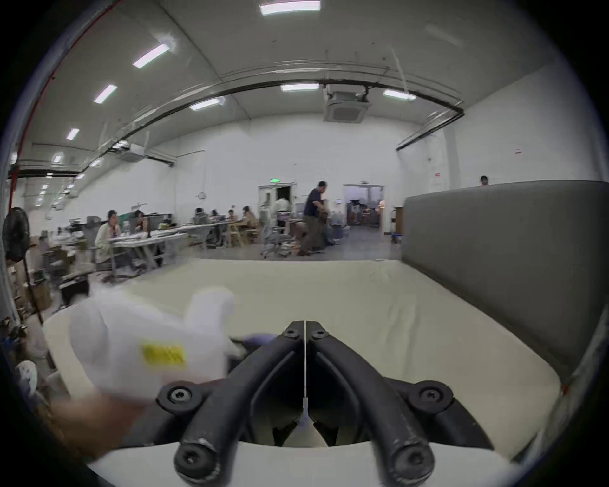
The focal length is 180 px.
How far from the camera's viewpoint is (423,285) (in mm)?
809

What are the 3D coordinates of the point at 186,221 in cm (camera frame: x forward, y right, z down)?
(727.6, -553.4, -106.2)

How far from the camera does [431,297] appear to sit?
675 mm

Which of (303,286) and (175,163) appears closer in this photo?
(303,286)

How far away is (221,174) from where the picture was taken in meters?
6.987

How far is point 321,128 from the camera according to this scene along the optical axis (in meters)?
6.619

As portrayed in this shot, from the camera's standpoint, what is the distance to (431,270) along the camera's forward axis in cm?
89.8

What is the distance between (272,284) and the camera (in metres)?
0.960

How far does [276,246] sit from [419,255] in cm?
319.7

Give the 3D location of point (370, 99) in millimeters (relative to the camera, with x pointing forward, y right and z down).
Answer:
(5050, 2507, -5454)

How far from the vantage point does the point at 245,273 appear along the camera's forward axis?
3.769 feet

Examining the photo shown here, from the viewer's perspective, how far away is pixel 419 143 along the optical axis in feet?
21.324

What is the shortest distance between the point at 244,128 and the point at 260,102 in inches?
49.73

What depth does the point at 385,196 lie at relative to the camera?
7.046 m

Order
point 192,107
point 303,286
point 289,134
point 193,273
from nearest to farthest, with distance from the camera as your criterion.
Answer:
point 303,286, point 193,273, point 192,107, point 289,134

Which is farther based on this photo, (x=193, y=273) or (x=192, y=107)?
(x=192, y=107)

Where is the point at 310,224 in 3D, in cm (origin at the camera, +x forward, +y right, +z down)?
(443.5, 14.7, -46.5)

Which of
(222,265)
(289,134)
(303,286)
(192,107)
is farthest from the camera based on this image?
(289,134)

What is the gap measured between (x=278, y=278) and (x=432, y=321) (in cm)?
82.5

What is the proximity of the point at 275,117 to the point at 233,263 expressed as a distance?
7648 millimetres

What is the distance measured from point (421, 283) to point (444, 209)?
42.4 cm

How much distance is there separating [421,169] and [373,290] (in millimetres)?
8591

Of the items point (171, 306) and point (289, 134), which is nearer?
point (171, 306)
